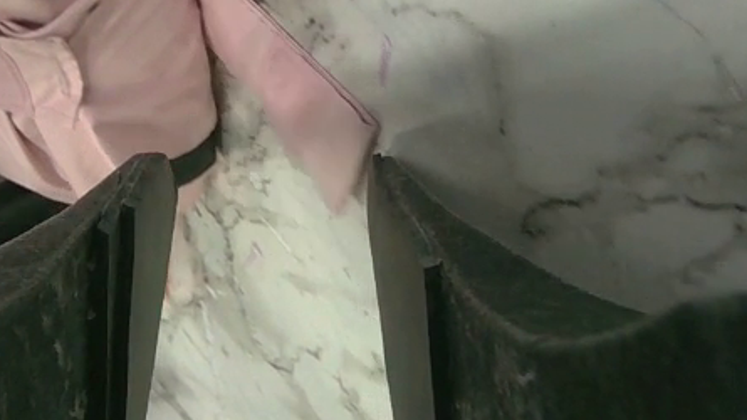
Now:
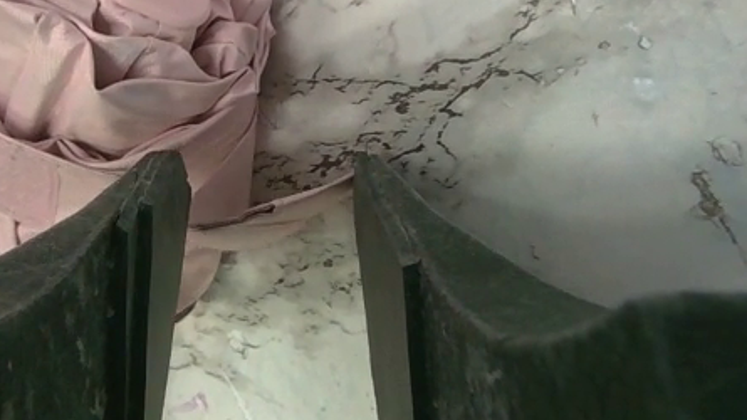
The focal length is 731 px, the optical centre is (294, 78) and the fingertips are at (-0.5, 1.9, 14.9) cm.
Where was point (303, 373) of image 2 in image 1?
[305, 189]
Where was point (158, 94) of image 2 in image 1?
out of view
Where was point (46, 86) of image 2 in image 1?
out of view
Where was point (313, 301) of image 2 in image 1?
[286, 123]
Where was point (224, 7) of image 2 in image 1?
out of view
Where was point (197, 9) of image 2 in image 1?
out of view
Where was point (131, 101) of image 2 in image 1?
out of view
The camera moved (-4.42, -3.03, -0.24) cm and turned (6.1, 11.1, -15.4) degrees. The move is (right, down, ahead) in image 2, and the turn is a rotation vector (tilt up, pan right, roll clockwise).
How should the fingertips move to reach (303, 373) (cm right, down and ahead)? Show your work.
Match in image 1: (305, 189)
Lens distortion: small
Corrected for the turn = (305, 189) rotated by (-6.1, -11.1, 15.4) degrees = (120, 252)
Disparity in x = 120 - 303 = -183 px
Pixels from centre = 120 - 294 = -174 px
Depth = (focal length × move right - pixels from centre × move ahead) / disparity = (731 × (-4.42) - (-174) × (-0.24)) / (-183) = (-3231.02 - 41.76) / (-183) = -3272.78 / (-183) = 17.9 cm
Right of the camera = (x - centre x) × depth / focal length = (303 - 294) × 17.9 / 731 = 0.2 cm
Down from the camera = (y - centre y) × depth / focal length = (373 - 78) × 17.9 / 731 = 7.2 cm
Offset = (right, down, depth) - fingertips = (0.2, 7.2, 17.9) - (-0.5, 1.9, 14.9) = (0.7, 5.3, 3.0) cm
Between the fingers? no
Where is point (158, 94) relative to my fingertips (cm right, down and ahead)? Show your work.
Match in image 1: out of view, so can't triangulate
Depth by eye ≈ 14.1 cm
Right of the camera = (x - centre x) × depth / focal length = (158 - 294) × 14.1 / 731 = -2.6 cm
Down from the camera = (y - centre y) × depth / focal length = (94 - 78) × 14.1 / 731 = 0.3 cm
Offset = (right, down, depth) - fingertips = (-2.6, 0.3, 14.1) - (-0.5, 1.9, 14.9) = (-2.1, -1.6, -0.8) cm
Between the fingers? maybe
